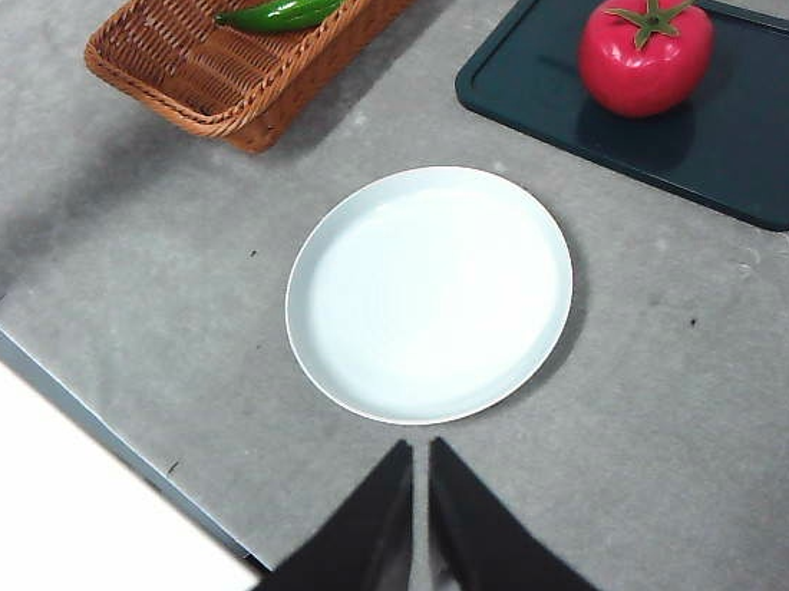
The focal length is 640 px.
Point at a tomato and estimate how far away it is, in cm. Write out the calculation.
Pixel: (646, 40)
Edge pixels: (584, 31), (705, 71)
Span in the image = sqrt((705 - 584)**2 + (71 - 31)**2) = 127 px
Physical span ~ 8.0 cm
Depth = focal length * physical span / span in the image = 640 * 8.0 / 127 = 40.3 cm
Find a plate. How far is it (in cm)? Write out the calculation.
Pixel: (429, 293)
Edge pixels: (286, 295), (570, 295)
Span in the image = 570 - 286 = 284 px
Physical span ~ 18.4 cm
Depth = focal length * physical span / span in the image = 640 * 18.4 / 284 = 41.5 cm
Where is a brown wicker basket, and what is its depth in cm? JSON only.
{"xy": [225, 83], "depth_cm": 55.1}
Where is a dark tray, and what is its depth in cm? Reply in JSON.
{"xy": [758, 148], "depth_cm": 42.0}
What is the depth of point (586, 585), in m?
0.075
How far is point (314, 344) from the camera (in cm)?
41.9
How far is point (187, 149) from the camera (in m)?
0.536
